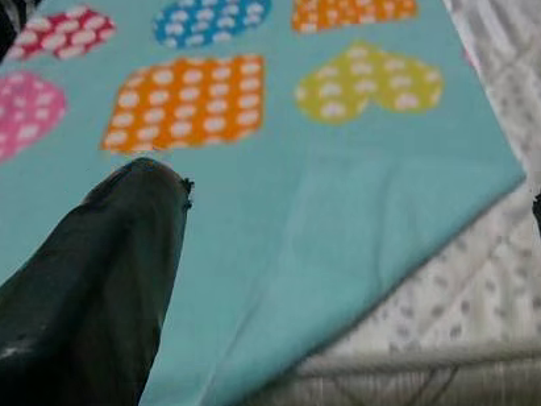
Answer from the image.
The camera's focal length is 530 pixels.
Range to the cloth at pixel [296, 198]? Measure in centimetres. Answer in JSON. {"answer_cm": 38.5}
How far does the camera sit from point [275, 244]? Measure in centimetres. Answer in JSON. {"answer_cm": 35.7}
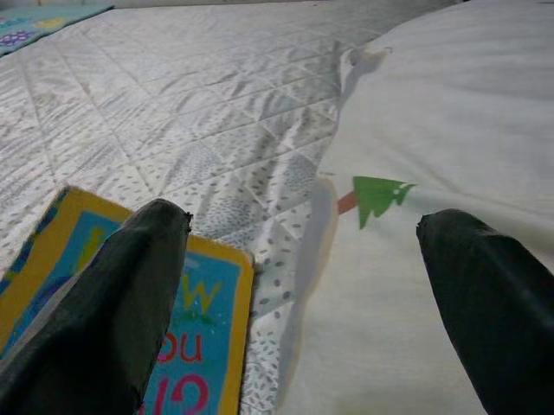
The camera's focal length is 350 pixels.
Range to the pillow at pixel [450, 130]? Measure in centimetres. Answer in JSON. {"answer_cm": 20.6}
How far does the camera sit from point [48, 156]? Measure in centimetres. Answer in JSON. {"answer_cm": 53.1}
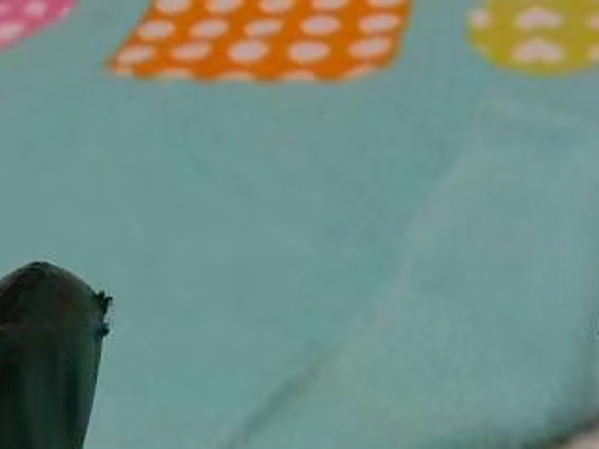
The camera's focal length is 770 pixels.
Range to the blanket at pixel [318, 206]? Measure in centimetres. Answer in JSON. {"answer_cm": 27.6}
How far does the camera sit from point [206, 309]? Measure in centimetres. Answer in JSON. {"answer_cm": 24.1}
